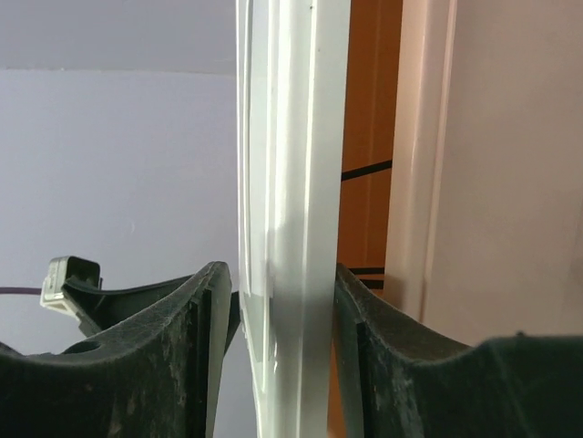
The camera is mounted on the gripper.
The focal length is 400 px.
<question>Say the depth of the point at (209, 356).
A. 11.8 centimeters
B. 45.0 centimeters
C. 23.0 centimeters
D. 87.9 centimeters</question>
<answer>A</answer>
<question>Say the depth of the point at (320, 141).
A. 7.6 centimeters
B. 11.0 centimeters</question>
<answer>B</answer>
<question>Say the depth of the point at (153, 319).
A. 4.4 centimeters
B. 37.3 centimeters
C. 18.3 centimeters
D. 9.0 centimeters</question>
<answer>D</answer>
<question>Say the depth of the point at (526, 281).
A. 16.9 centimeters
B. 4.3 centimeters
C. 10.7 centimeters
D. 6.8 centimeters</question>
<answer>A</answer>
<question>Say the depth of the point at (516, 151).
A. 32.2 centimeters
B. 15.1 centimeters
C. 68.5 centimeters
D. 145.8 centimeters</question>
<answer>B</answer>
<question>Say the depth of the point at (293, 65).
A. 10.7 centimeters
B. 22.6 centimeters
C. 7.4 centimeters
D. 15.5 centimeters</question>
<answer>A</answer>
